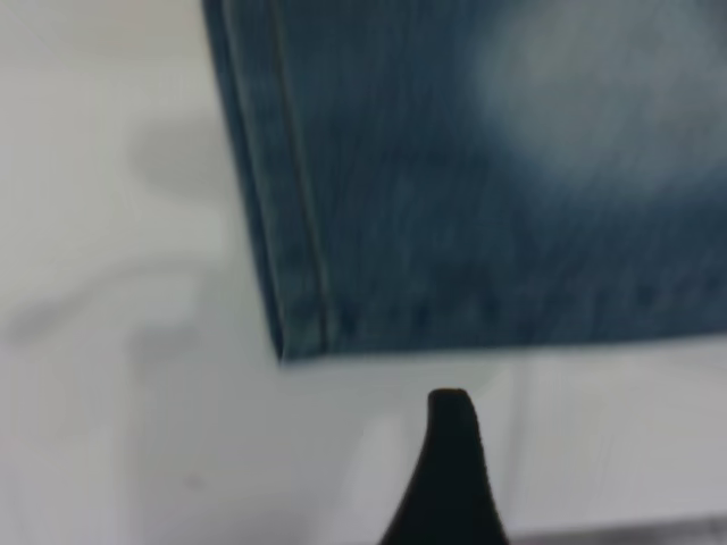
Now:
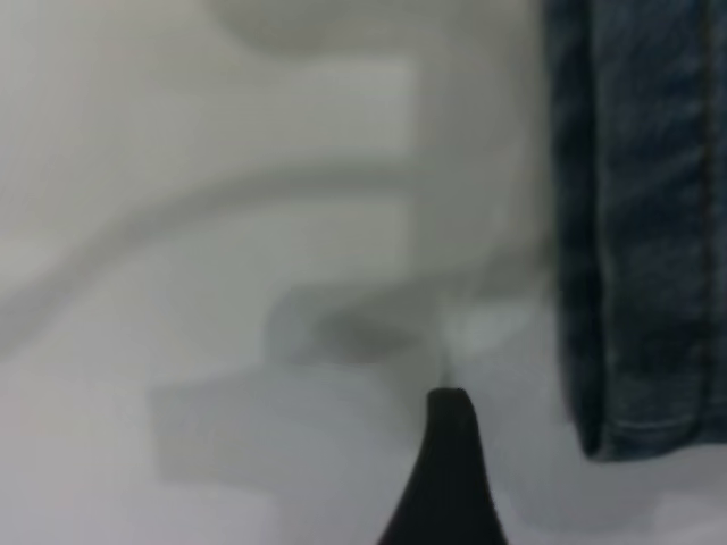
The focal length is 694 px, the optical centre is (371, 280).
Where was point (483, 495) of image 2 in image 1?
on the gripper
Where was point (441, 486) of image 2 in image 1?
on the gripper
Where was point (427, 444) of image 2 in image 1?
on the gripper
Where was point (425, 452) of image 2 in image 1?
on the gripper
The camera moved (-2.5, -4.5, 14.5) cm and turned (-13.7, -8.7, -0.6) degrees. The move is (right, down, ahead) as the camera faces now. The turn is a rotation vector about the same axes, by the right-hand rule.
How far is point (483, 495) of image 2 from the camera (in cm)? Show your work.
In image 1: it moves with the camera, so can't triangulate
Depth by eye ≈ 9.2 cm
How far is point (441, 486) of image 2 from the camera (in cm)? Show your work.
In image 1: it moves with the camera, so can't triangulate
Depth by eye ≈ 9.3 cm
